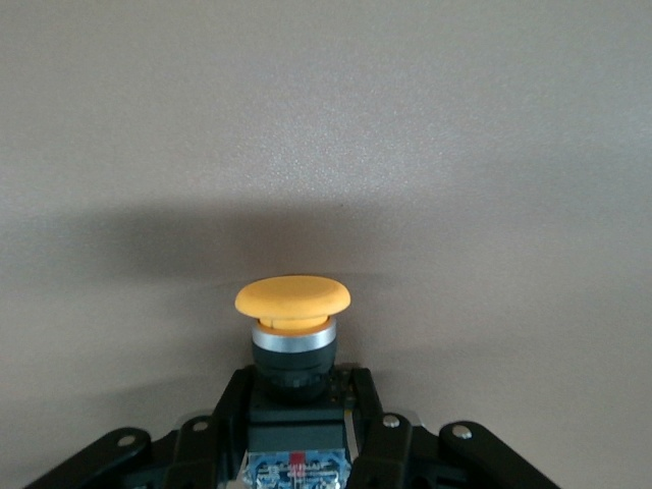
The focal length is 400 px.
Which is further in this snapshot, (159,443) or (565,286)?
(565,286)

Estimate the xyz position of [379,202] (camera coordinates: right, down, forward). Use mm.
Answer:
(19, -16, 147)

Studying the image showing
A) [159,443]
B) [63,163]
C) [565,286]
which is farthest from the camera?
[565,286]

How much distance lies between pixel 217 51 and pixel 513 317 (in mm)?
149

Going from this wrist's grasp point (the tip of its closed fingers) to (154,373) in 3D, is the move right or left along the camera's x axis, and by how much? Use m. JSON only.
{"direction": "left", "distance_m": 0.055}

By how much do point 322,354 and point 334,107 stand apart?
86 millimetres

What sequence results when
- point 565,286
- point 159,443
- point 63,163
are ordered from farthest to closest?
point 565,286
point 63,163
point 159,443

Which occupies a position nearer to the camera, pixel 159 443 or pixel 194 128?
pixel 159 443

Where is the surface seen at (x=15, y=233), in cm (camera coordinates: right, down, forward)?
(-11.0, -0.4, 13.8)

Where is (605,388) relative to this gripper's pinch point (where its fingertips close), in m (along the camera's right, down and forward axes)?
(0.128, 0.000, 0.001)

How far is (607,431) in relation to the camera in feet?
0.55

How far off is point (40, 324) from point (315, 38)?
0.14m

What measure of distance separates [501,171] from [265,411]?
0.395 feet

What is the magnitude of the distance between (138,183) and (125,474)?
9.1cm

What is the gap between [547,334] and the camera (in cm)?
15.9

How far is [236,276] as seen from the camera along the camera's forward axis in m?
0.15

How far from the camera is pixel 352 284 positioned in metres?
0.15

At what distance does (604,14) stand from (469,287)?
0.11 m

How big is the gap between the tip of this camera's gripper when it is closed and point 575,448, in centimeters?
12.0

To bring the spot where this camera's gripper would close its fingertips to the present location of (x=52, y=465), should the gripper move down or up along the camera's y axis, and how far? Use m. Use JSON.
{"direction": "down", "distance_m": 0.024}

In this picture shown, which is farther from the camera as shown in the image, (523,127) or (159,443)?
(523,127)

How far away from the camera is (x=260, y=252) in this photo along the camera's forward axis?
0.478 ft

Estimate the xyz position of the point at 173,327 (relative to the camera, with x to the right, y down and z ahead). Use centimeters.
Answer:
(-5.8, 3.0, 14.6)

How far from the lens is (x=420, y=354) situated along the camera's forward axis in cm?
15.6

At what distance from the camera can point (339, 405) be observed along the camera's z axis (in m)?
0.13

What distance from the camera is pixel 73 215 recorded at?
0.454 ft

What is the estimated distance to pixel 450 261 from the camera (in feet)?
0.50
